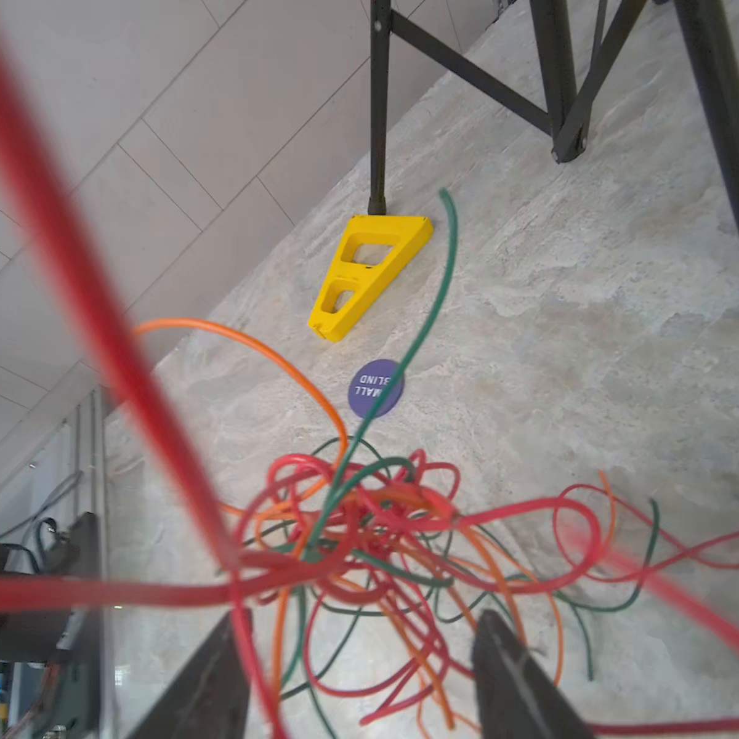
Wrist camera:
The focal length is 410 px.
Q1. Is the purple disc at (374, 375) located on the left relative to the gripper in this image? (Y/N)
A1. N

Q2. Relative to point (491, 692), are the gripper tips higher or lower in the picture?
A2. higher

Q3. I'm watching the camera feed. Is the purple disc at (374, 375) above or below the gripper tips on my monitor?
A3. above

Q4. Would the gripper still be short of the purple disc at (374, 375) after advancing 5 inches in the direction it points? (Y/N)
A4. Y

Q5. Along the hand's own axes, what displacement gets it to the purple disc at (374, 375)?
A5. 0.4 inches right, then 2.1 inches down, then 9.6 inches forward

